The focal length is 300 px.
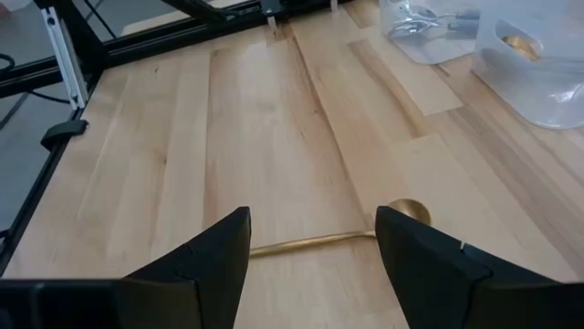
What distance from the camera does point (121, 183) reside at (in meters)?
0.324

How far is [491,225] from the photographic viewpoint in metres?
0.219

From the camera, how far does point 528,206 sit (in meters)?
0.222

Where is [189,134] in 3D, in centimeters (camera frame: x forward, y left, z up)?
(35.5, 12.2, 3.7)

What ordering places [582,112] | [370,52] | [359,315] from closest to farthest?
1. [359,315]
2. [582,112]
3. [370,52]

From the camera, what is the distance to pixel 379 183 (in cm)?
26.0

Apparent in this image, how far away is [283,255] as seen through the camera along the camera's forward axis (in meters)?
0.235

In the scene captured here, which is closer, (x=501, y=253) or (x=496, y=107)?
(x=501, y=253)

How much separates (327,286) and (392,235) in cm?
13.7

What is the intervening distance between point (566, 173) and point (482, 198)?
70 mm

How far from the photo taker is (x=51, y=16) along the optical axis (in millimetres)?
431

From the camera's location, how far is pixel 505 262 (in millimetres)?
67

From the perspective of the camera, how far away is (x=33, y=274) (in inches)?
10.54

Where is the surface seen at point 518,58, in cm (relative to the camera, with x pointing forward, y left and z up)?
(25.9, -20.2, 9.5)

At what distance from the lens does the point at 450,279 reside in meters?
0.067

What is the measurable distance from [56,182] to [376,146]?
0.367 m

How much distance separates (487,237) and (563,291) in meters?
0.202

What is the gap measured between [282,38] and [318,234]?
0.340m

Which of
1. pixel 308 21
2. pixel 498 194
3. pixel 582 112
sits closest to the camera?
pixel 498 194

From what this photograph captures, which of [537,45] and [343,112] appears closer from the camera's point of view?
[537,45]

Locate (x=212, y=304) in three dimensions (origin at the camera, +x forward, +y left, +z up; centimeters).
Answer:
(6.6, 1.8, -3.1)

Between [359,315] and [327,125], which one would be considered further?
[327,125]

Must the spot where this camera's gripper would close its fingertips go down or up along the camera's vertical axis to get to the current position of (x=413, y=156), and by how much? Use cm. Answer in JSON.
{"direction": "up", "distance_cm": 2.7}

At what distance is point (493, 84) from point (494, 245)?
0.585 ft

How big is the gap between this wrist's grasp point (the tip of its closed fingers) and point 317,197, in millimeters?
154

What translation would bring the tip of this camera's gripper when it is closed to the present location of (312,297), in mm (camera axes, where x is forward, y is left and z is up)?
(102, -5, -75)

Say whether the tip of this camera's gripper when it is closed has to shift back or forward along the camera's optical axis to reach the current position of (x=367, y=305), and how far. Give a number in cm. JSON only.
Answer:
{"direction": "forward", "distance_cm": 9.2}
